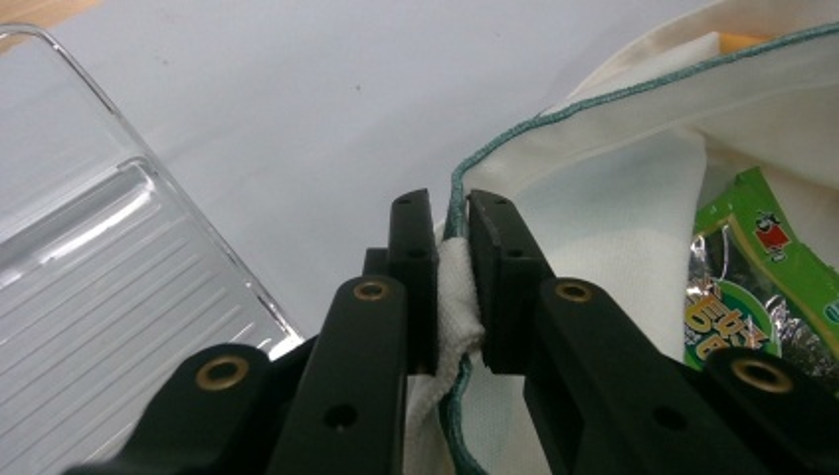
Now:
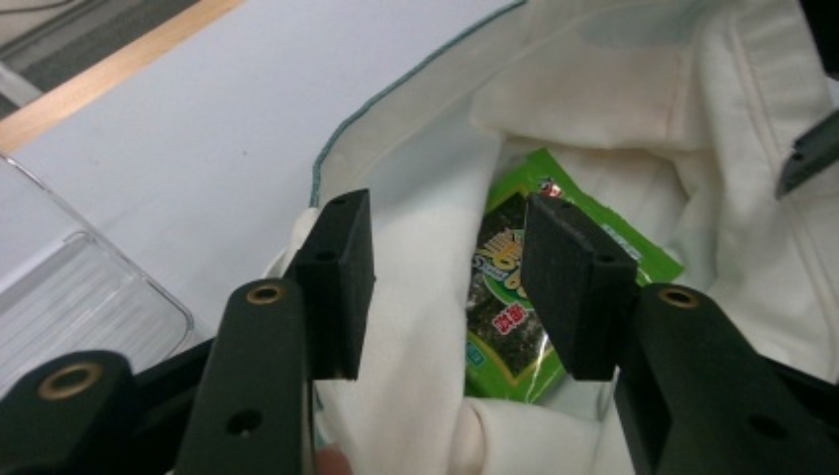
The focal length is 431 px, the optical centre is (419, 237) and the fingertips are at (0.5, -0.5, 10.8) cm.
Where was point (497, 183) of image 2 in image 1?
[699, 207]
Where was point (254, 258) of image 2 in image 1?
[358, 234]
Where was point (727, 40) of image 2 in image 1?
out of view
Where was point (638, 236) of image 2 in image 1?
out of view
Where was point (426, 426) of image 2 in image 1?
out of view
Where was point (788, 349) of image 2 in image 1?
out of view
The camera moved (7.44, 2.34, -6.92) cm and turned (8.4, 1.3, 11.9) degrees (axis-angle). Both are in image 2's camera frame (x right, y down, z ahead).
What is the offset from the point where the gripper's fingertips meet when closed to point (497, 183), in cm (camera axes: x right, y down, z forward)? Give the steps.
In image 1: (699, 207)
Lens distortion: small
Corrected for the turn = (699, 207) rotated by (-8.4, -1.3, -11.9) degrees = (678, 215)
Disparity in x = 678 - 497 = 181 px
Pixels from centre = 678 - 419 = 259 px
Depth = (focal length × move right - pixels from centre × move ahead) / disparity = (431 × 7.44 - 259 × (-6.92)) / 181 = (3206.64 - (-1792.28)) / 181 = 4998.92 / 181 = 27.6 cm
Right of the camera = (x - centre x) × depth / focal length = (497 - 419) × 27.6 / 431 = 5.0 cm
Down from the camera = (y - centre y) × depth / focal length = (183 - 237) × 27.6 / 431 = -3.5 cm
From the fingertips = (right, down, depth) - fingertips = (5.0, -3.5, 27.6) - (0.5, -0.5, 10.8) = (4.5, -3.0, 16.8) cm
Between the fingers? no
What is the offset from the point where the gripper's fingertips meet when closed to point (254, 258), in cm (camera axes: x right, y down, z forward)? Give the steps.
In image 1: (358, 234)
Lens distortion: small
Corrected for the turn = (358, 234) rotated by (-8.4, -1.3, -11.9) degrees = (355, 311)
Disparity in x = 355 - 254 = 101 px
Pixels from centre = 355 - 419 = -64 px
Depth = (focal length × move right - pixels from centre × move ahead) / disparity = (431 × 7.44 - (-64) × (-6.92)) / 101 = (3206.64 - 442.88) / 101 = 2763.76 / 101 = 27.4 cm
Right of the camera = (x - centre x) × depth / focal length = (254 - 419) × 27.4 / 431 = -10.5 cm
Down from the camera = (y - centre y) × depth / focal length = (258 - 237) × 27.4 / 431 = 1.3 cm
From the fingertips = (right, down, depth) - fingertips = (-10.5, 1.3, 27.4) - (0.5, -0.5, 10.8) = (-11.0, 1.8, 16.6) cm
Between the fingers? no
